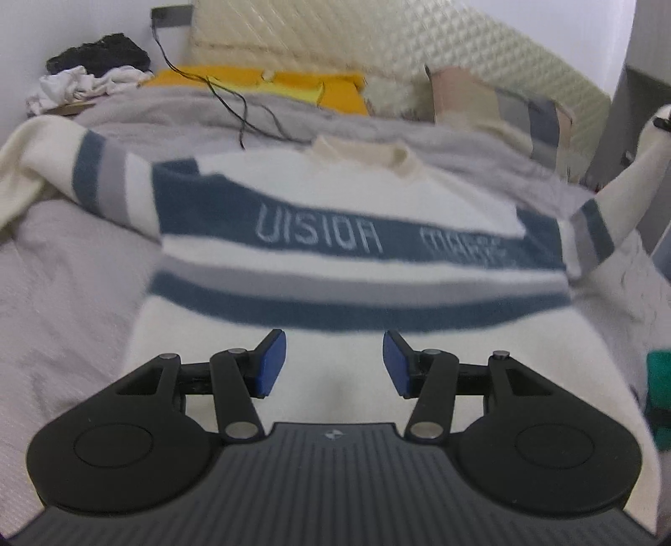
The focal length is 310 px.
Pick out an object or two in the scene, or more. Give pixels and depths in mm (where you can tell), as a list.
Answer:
- grey bedspread (63, 294)
- cream sweater (335, 201): 384 mm
- quilted cream headboard (419, 45): 831 mm
- cardboard box (461, 93): 808 mm
- black cable (235, 101)

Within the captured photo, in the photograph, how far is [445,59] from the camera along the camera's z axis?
2.795 ft

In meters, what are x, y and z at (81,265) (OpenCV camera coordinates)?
(-0.228, -0.001, 0.210)

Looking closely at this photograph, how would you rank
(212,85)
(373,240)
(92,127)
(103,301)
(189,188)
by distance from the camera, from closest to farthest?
(103,301) → (189,188) → (373,240) → (92,127) → (212,85)

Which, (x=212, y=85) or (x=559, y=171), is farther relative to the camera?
(x=559, y=171)

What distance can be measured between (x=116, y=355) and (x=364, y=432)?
19.2cm

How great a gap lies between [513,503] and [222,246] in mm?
279

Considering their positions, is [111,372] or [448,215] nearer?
[111,372]

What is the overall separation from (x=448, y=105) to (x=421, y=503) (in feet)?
3.267

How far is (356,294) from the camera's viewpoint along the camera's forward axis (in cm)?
26.6

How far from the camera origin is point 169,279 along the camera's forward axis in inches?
8.67

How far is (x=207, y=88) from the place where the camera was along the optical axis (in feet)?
1.931

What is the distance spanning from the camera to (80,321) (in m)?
0.176

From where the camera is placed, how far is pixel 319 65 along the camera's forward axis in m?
0.852

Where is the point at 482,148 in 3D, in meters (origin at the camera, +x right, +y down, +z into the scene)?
(0.369, -0.301, 0.699)

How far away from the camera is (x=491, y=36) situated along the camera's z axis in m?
0.791

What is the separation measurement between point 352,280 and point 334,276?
0.016 m

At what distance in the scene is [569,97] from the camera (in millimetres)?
903
